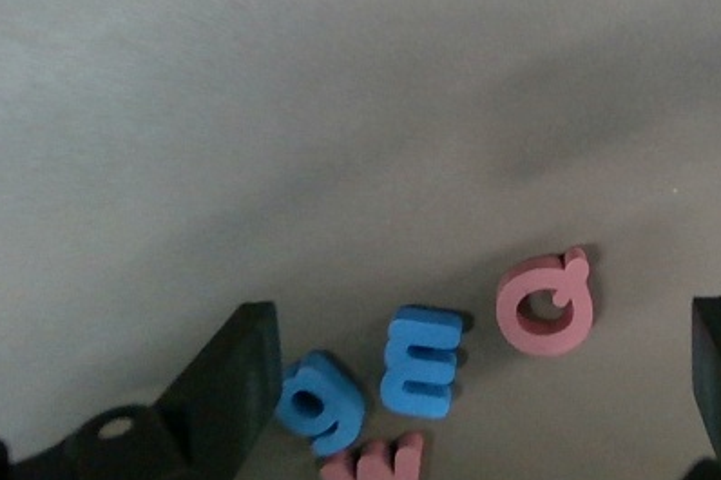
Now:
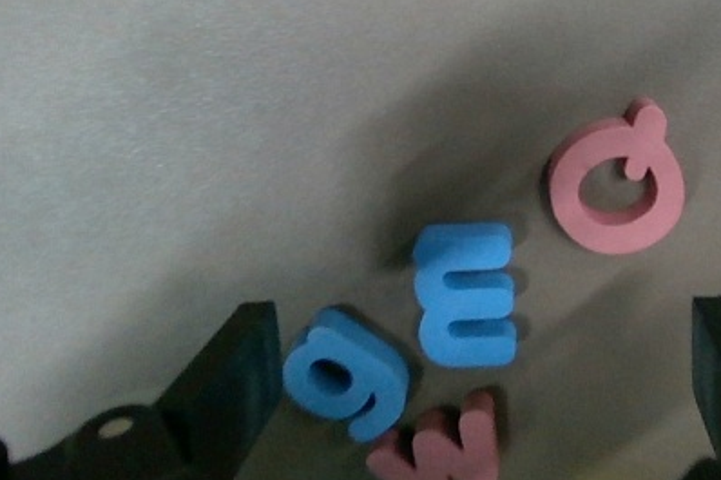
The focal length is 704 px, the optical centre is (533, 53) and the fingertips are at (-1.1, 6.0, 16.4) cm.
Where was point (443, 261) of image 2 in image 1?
[410, 336]
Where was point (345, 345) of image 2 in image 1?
[323, 382]
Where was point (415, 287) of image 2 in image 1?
[385, 351]
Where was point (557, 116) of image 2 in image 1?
[512, 248]
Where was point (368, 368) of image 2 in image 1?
[337, 402]
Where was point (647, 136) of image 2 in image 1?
[573, 278]
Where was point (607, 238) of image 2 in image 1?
[532, 343]
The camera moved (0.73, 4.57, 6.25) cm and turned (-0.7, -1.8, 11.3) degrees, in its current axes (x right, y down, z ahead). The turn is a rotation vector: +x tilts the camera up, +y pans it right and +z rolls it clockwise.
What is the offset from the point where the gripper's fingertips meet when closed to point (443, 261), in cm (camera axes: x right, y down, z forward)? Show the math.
In image 1: (410, 336)
Lens distortion: small
Corrected for the turn = (410, 336) rotated by (0.7, 1.8, -11.3) degrees = (489, 341)
Disparity in y = 341 - 261 = 80 px
Pixels from centre = 341 - 53 = 288 px
Depth = (focal length · move down - pixels from centre · move ahead) / disparity = (704 · 4.57 - 288 · 6.25) / 80 = (3217.28 - 1800) / 80 = 1417.28 / 80 = 17.7 cm
Right of the camera = (x - centre x) · depth / focal length = (443 - 533) · 17.7 / 704 = -2.3 cm
Down from the camera = (y - centre y) · depth / focal length = (261 - 53) · 17.7 / 704 = 5.2 cm
From the fingertips = (right, down, depth) - fingertips = (-2.3, 5.2, 17.7) - (-1.1, 6.0, 16.4) = (-1.2, -0.8, 1.3) cm
Between the fingers? no
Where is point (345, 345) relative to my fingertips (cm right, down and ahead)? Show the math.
In image 1: (323, 382)
Lens distortion: small
Corrected for the turn = (323, 382) rotated by (0.7, 1.8, -11.3) degrees = (414, 401)
Disparity in x = 414 - 345 = 69 px
Pixels from centre = 414 - 533 = -119 px
Depth = (focal length · move right - pixels from centre · move ahead) / disparity = (704 · 0.73 - (-119) · 6.25) / 69 = (513.92 - (-743.75)) / 69 = 1257.67 / 69 = 18.2 cm
Right of the camera = (x - centre x) · depth / focal length = (345 - 533) · 18.2 / 704 = -4.9 cm
Down from the camera = (y - centre y) · depth / focal length = (345 - 53) · 18.2 / 704 = 7.5 cm
From the fingertips = (right, down, depth) - fingertips = (-4.9, 7.5, 18.2) - (-1.1, 6.0, 16.4) = (-3.8, 1.5, 1.8) cm
Between the fingers? no
